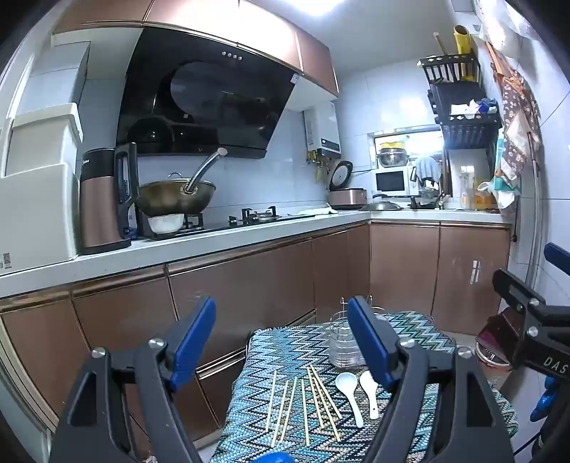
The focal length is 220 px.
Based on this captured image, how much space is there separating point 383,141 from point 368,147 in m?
0.16

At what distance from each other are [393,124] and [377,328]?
1.99 metres

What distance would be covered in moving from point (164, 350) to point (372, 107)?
2.16 metres

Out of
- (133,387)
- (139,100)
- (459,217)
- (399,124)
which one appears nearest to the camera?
(133,387)

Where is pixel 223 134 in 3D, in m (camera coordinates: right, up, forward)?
(-0.305, 0.553, 1.021)

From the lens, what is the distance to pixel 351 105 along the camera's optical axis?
1725mm

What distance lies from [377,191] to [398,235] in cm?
69.3

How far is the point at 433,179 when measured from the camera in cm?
123.3

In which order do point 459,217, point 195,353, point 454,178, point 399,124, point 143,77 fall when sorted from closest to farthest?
point 195,353 → point 143,77 → point 459,217 → point 454,178 → point 399,124

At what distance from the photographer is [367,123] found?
65.95 inches

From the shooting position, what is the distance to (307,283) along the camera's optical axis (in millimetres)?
868

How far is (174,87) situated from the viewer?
62.1 centimetres

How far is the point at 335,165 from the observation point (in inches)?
68.27

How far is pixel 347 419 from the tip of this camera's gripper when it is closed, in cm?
38.4

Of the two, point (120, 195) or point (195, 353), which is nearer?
point (195, 353)

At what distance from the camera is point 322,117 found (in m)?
1.61

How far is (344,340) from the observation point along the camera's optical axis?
17.90 inches

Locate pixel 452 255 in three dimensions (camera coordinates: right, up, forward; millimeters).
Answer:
(945, -84, 937)

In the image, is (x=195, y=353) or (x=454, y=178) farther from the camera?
(x=454, y=178)

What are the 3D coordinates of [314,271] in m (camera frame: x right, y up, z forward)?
(0.133, -0.131, 0.893)

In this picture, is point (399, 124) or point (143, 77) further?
point (399, 124)

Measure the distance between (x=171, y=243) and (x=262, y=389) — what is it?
0.41 meters

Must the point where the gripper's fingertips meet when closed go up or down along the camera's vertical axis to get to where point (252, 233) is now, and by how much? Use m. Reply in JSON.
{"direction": "up", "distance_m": 0.056}

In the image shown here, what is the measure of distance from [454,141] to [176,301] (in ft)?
5.76

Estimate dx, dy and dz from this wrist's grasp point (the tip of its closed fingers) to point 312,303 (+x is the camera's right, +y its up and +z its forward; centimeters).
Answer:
(13.0, -23.6, 77.3)

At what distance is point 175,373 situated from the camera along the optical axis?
0.221ft

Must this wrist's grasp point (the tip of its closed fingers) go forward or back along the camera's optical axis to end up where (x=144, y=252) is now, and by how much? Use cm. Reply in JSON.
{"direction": "forward", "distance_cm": 30.2}
